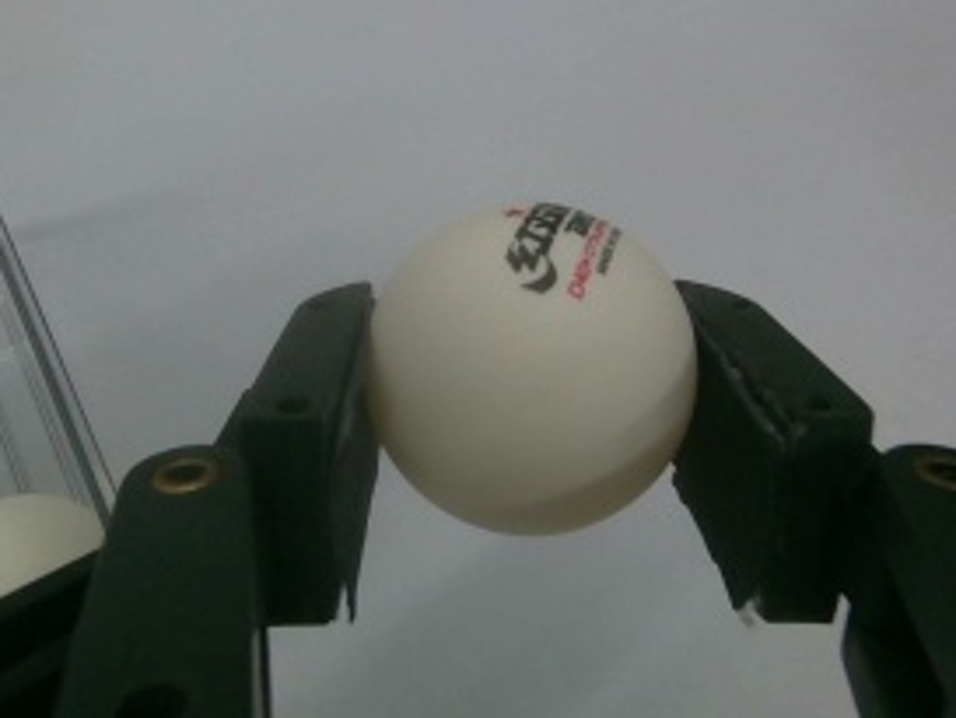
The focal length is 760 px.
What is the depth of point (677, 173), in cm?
28.0
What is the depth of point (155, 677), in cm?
4.7
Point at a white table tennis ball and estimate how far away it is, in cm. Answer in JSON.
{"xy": [534, 341], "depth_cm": 6.8}
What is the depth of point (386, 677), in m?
0.17
